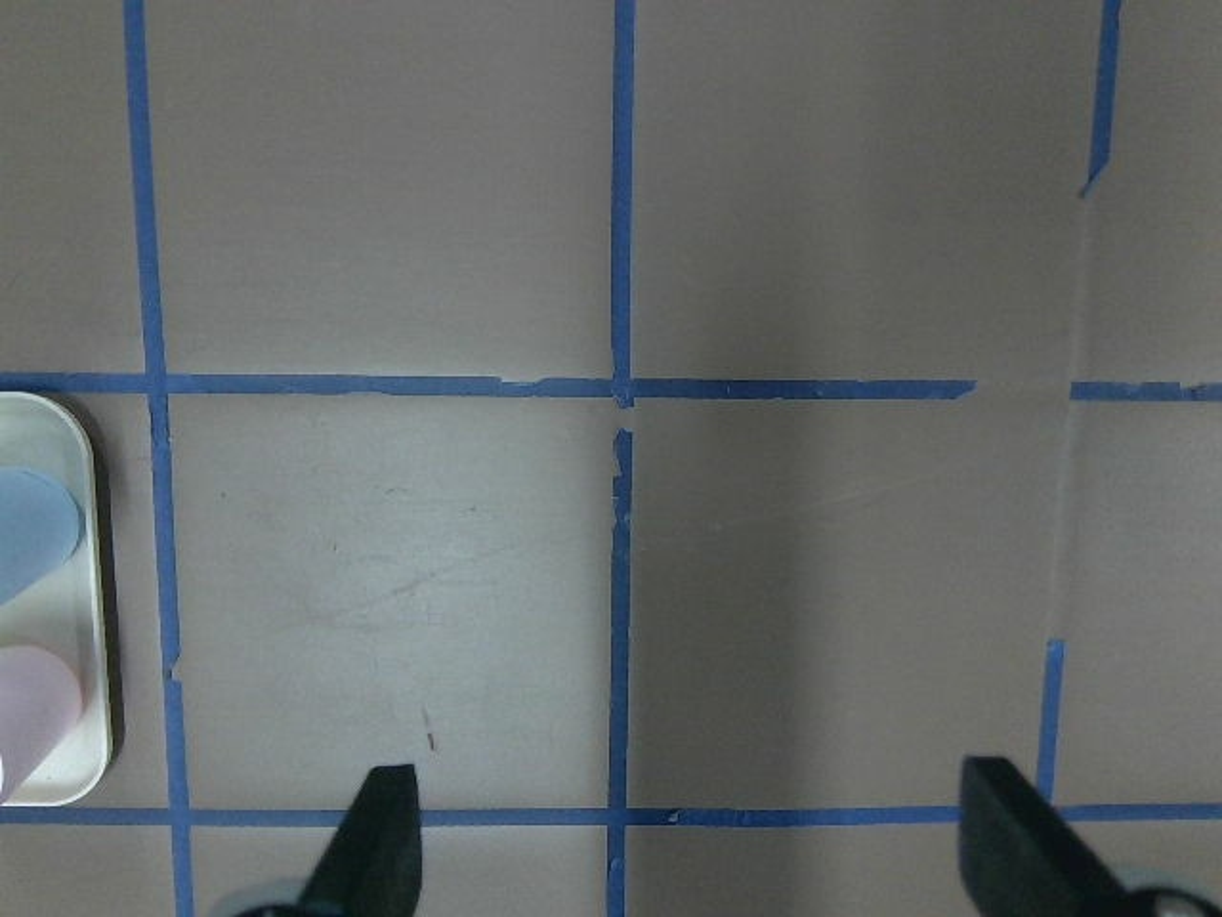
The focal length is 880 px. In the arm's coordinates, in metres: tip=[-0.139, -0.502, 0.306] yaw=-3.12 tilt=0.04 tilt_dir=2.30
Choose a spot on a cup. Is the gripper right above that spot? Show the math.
Cup: at (41, 688)
Going straight down, the gripper lands at: (626, 493)
Gap right in the image ~ -0.297 m
Gap up in the image ~ -0.092 m
Image right, in the arm's axes = (cos(yaw), sin(yaw)) = (cos(-3.12), sin(-3.12)) = (-1.000, -0.022)
Image up, in the arm's axes = (-sin(yaw), cos(yaw)) = (0.022, -1.000)
Move = gap right * image right + gap up * image up = -0.297 * (-1.000, -0.022) + (-0.092) * (0.022, -1.000) = (0.295, 0.099) m
Target = tip + move = (-0.139, -0.502) + (0.295, 0.099) = (0.156, -0.403) m
Distance to move = sqrt(0.295**2 + 0.099**2) = 0.311 m
Lined up (within 0.02 m)? 0.311 >= 0.02, so no
